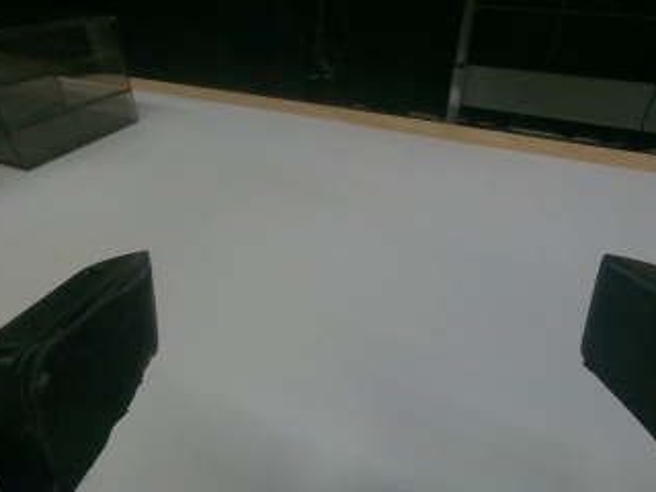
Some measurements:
- does the camera sit more than 0.6 metres from the point at 538,175
= Nope.
- what depth is the point at 431,89 at
Measure in metres. Leave out the unit.
= 1.793
- Let me know whether the point at 654,80 is farther from the camera than 3 metres.
= Nope.
- Which sits closer to the camera, the point at 304,156 or the point at 423,316, in this frame?
= point at 423,316
- Which is the more faraway one, the point at 544,411 or the point at 15,56?
= point at 15,56
- How far is the point at 538,175 located from the point at 15,56? Measure in metres. Leave out the unit.
= 0.426
- How far is the point at 431,89 located from the point at 544,411? Measure in metres. Leave out the unit.
= 1.780
